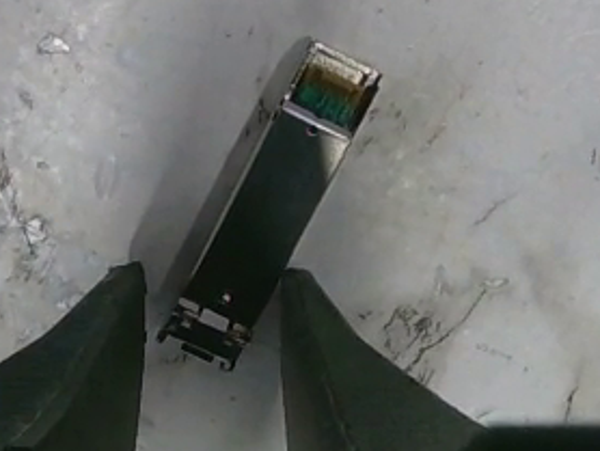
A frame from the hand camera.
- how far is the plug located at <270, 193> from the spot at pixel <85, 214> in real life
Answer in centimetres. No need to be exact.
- 3 cm.
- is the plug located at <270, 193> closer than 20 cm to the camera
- Yes.
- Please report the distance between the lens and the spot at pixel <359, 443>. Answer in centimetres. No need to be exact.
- 8 cm.
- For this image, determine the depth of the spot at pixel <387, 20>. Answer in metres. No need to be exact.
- 0.14 m.
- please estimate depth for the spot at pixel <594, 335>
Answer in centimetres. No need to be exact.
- 16 cm.
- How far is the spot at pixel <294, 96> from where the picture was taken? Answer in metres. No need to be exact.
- 0.14 m.
